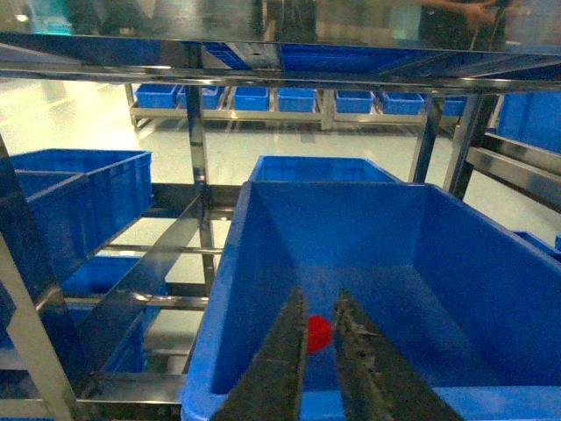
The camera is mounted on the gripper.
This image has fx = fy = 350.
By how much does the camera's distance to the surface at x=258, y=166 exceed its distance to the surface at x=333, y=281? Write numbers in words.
twenty-five centimetres
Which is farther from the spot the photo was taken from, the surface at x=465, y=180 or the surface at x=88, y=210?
the surface at x=465, y=180
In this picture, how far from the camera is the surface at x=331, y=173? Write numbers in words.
one hundred eight centimetres
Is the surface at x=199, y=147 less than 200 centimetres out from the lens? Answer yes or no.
yes
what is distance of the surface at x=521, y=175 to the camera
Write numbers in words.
seventy-eight centimetres
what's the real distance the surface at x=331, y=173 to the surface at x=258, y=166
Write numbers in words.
twenty-nine centimetres
